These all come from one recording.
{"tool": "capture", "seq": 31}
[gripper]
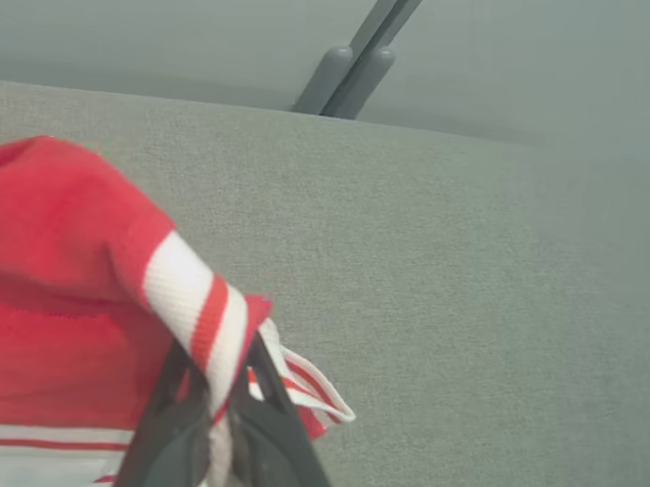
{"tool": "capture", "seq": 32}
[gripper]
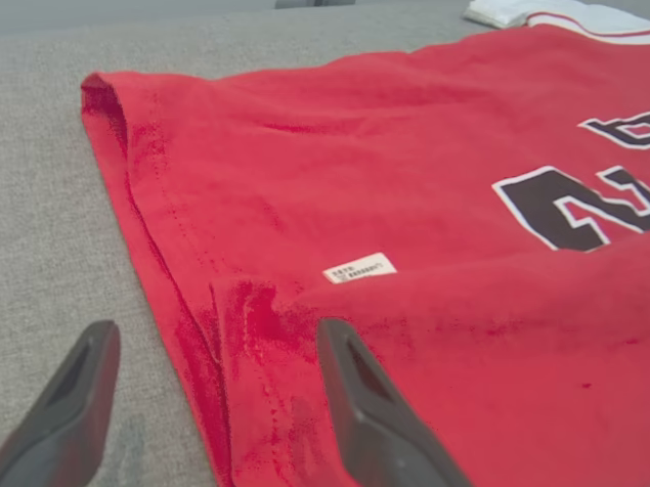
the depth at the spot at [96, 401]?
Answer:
3.1 in
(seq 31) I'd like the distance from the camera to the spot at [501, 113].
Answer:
36.9 in
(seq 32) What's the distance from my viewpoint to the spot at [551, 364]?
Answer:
6.6 in
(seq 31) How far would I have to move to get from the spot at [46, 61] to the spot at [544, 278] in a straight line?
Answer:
22.7 in
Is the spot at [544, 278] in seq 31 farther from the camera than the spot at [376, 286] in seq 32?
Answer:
yes
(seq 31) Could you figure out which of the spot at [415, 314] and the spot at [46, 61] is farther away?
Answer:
the spot at [46, 61]
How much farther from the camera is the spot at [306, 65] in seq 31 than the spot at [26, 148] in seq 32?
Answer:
20.5 in
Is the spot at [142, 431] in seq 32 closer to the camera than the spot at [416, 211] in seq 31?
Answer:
yes
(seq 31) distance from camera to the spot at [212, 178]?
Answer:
13.8 in
